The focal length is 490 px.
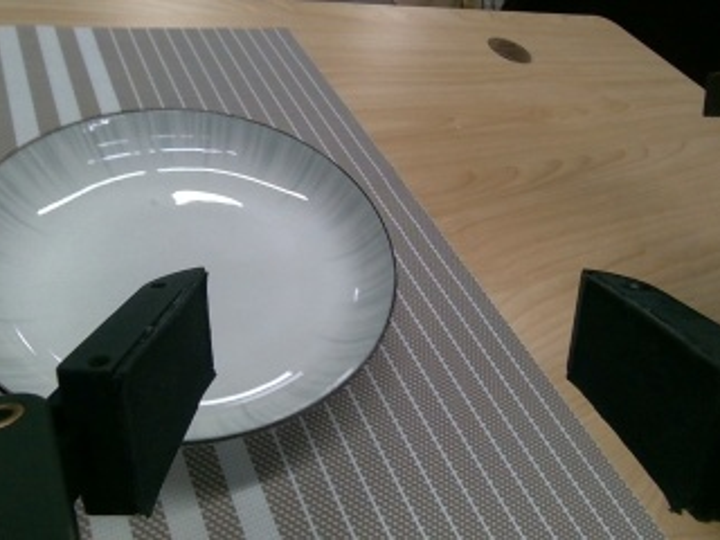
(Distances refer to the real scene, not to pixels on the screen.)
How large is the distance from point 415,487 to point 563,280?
0.550 feet

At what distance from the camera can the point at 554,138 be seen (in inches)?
16.15

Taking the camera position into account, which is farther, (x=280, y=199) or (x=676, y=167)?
(x=676, y=167)

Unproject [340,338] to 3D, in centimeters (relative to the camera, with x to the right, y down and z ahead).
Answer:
(-0.9, 3.0, 21.3)

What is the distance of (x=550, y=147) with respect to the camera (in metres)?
0.399

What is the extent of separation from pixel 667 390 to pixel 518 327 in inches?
7.77

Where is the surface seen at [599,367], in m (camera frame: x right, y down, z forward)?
(0.043, 0.018, 0.089)

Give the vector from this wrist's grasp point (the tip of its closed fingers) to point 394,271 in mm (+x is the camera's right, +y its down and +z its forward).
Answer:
(9, -7, 109)

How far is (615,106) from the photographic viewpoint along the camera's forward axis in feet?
1.585

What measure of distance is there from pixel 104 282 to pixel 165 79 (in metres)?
0.167

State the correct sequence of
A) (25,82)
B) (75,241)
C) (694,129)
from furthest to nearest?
1. (694,129)
2. (25,82)
3. (75,241)

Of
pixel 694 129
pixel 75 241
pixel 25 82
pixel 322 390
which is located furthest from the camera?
pixel 694 129

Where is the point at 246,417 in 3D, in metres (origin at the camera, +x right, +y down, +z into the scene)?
(-0.041, 0.053, 0.176)

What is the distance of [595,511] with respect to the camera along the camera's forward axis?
0.691 feet

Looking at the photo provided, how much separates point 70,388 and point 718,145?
59.7 centimetres

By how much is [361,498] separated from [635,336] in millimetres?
140

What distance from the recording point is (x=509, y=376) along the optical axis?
0.243m

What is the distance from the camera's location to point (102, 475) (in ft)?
0.211

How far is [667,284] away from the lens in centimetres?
32.7

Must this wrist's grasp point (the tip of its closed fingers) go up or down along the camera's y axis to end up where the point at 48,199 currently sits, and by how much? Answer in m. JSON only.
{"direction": "up", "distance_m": 0.040}

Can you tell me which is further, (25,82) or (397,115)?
(397,115)

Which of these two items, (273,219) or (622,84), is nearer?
(273,219)

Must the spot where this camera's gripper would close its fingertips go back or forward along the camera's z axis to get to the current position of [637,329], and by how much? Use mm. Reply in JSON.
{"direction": "back", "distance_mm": 34}

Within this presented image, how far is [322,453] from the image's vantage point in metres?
0.194

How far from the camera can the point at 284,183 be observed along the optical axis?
0.869ft

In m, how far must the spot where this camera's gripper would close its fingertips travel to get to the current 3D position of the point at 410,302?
0.144
